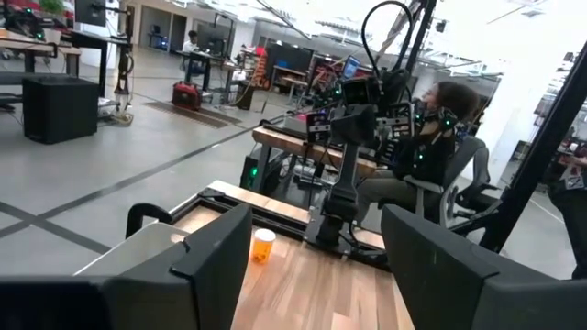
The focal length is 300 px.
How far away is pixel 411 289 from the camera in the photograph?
0.09 metres

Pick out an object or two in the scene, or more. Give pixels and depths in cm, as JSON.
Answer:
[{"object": "table", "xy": [307, 288], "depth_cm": 62.7}]

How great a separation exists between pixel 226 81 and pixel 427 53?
3603mm

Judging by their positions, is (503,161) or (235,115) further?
(235,115)

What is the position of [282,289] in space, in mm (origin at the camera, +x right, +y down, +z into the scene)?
(-27, 249, 605)

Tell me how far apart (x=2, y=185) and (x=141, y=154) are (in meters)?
1.17

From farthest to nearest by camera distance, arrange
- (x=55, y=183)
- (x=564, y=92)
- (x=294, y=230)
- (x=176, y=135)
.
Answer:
(x=176, y=135), (x=55, y=183), (x=294, y=230), (x=564, y=92)

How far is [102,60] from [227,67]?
2125mm

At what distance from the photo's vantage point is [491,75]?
445.2 centimetres

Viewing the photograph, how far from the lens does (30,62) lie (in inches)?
123.00

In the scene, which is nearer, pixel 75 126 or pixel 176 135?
pixel 75 126

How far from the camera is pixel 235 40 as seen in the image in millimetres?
5397

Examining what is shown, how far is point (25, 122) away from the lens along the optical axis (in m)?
2.71

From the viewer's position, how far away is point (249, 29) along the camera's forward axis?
208.16 inches

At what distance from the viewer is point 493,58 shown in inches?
172.12

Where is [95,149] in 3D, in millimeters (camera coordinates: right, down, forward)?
(-1973, -171, 2910)

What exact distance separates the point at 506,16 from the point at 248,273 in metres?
5.31

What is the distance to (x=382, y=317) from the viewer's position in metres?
0.60
